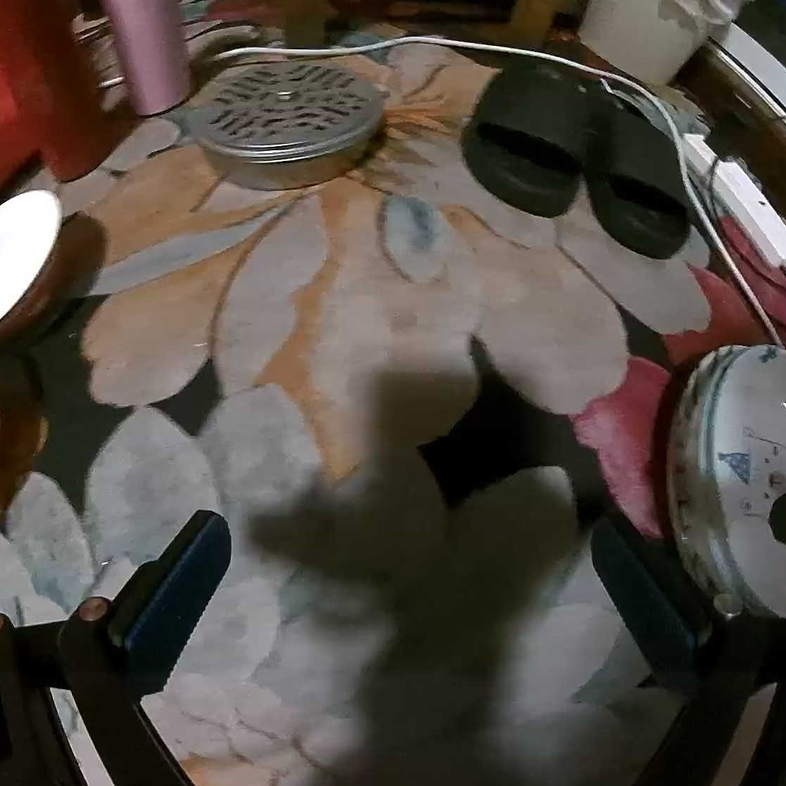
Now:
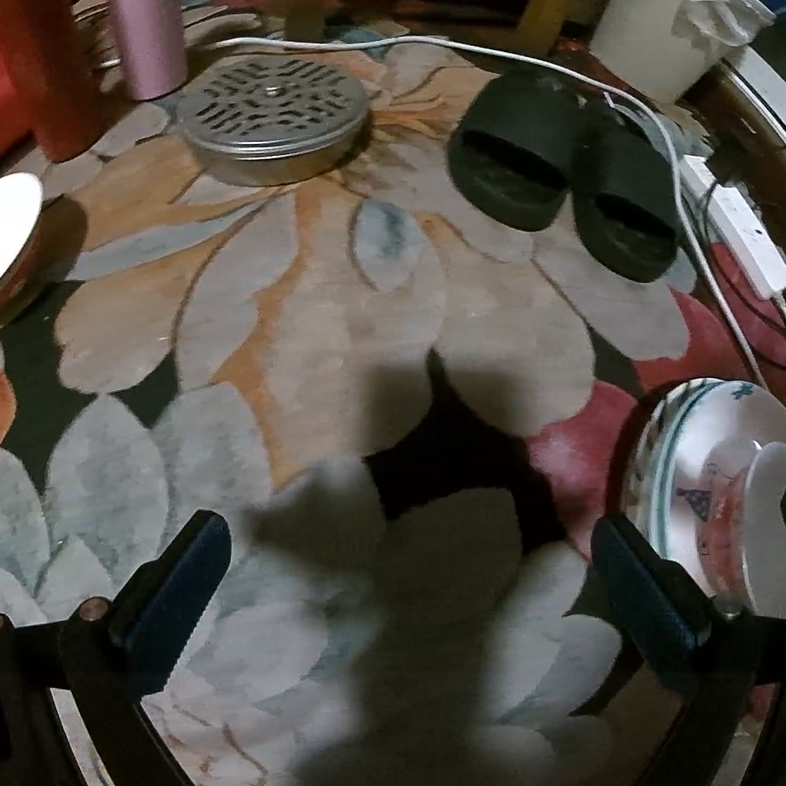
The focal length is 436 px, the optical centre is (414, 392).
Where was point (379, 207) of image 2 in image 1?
[405, 202]
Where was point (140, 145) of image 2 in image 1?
[153, 158]
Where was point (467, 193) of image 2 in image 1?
[486, 184]
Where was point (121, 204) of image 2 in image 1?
[140, 217]
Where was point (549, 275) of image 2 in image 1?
[574, 258]
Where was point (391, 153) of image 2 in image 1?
[408, 150]
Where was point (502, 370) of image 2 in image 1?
[542, 352]
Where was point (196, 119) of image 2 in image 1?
[211, 127]
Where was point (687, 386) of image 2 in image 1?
[716, 354]
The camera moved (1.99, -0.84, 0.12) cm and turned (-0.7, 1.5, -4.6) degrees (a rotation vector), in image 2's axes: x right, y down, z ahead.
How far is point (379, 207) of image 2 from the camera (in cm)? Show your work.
Same point in image 1: (405, 202)
Lens distortion: too large to triangulate
Estimated depth ≈ 27.2 cm
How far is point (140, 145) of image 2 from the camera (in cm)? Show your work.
Same point in image 1: (153, 158)
Lens distortion: too large to triangulate
Estimated depth ≈ 25.2 cm
